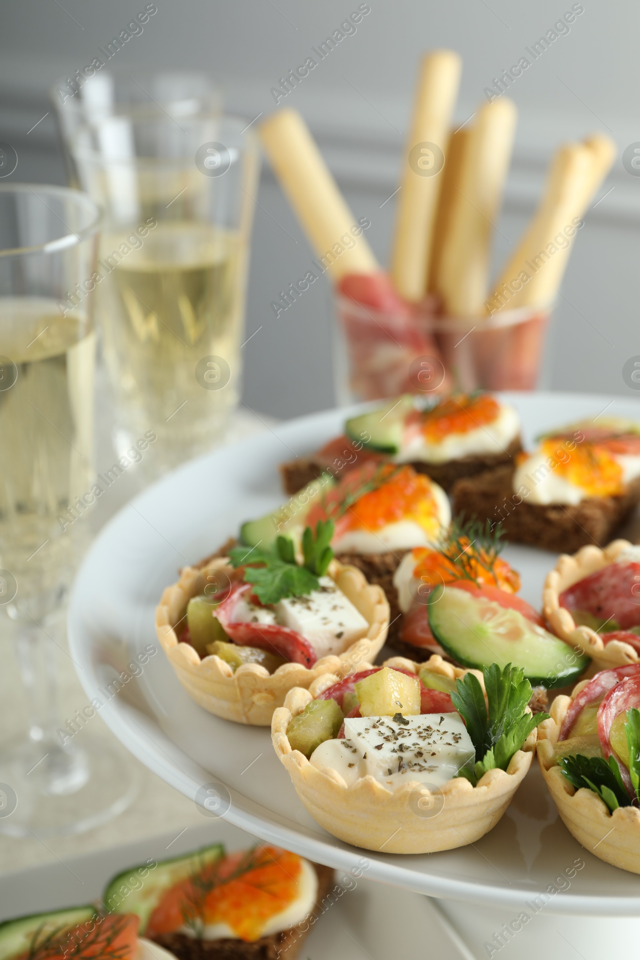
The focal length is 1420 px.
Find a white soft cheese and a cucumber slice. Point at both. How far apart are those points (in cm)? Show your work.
White soft cheese: pixel (399, 750), depth ≈ 27.9 cm
Cucumber slice: pixel (501, 639), depth ≈ 31.8 cm
Difference across the image ≈ 3.0 cm
Depth difference = 31.8 - 27.9 = 3.9 cm
Total distance = √(difference across the image² + depth difference²) = √(3.0² + 3.9²) = 4.9 cm
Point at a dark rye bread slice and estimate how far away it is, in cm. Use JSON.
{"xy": [434, 471], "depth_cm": 41.8}
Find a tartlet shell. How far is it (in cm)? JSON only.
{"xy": [393, 809], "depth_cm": 26.9}
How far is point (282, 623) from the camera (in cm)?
32.4
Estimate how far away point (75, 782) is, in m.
0.388
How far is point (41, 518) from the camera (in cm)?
34.0
